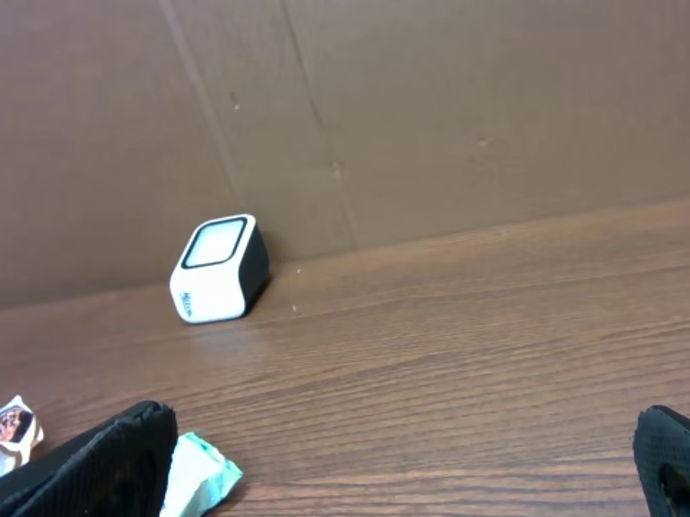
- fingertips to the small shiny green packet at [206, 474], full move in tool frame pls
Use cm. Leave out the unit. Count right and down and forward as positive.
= -13.7, 18.5, 14.4
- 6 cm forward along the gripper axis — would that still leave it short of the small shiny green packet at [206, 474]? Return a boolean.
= true
